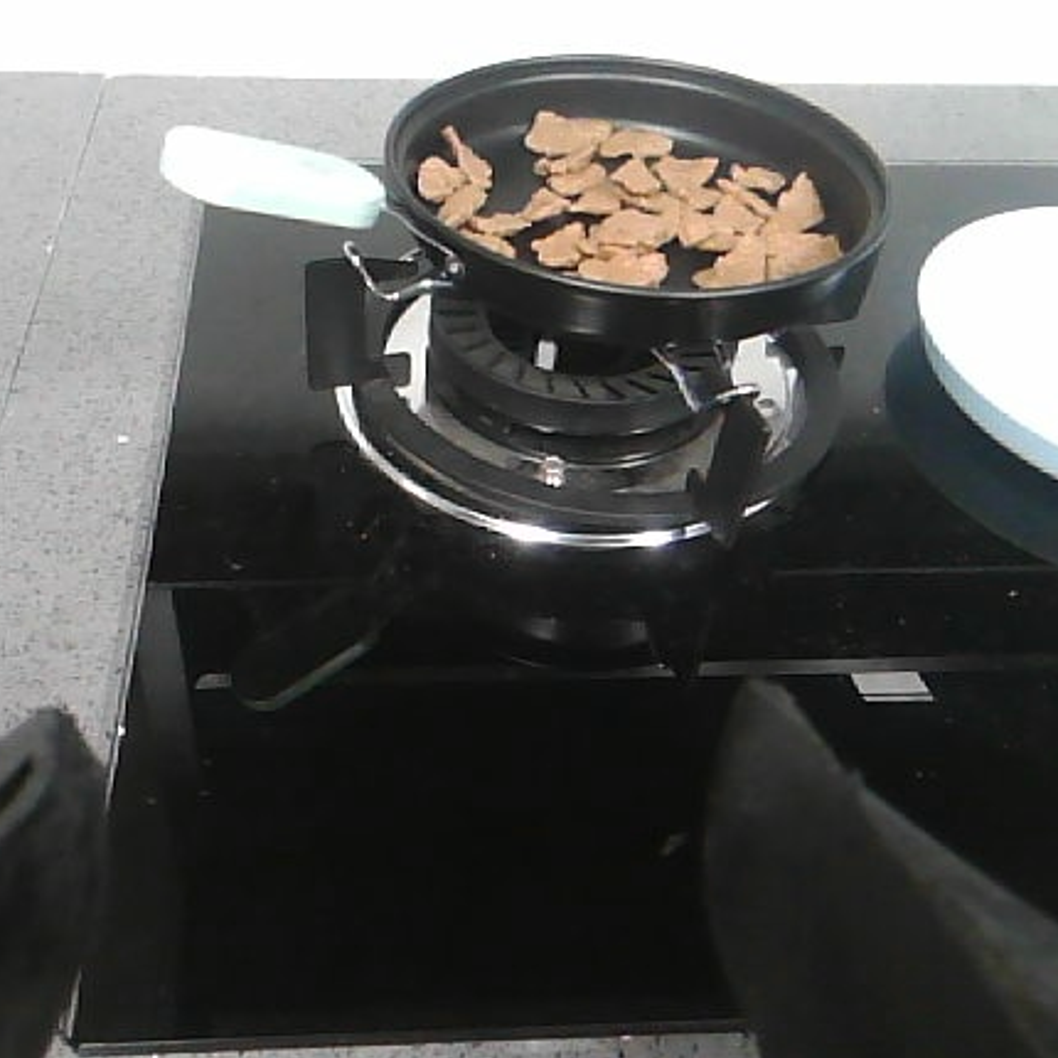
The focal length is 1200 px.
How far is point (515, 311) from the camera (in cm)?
36.4
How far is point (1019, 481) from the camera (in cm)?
42.2
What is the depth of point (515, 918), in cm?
29.8
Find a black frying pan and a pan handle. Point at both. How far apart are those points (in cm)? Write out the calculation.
Black frying pan: pixel (636, 188), depth ~ 41.0 cm
Pan handle: pixel (271, 175), depth ~ 32.7 cm
Offset across the image ~ 11.4 cm
Depth offset = 41.0 - 32.7 = 8.3 cm
Total distance = sqrt(offset across the image**2 + depth offset**2) = sqrt(11.4**2 + 8.3**2) = 14.1 cm
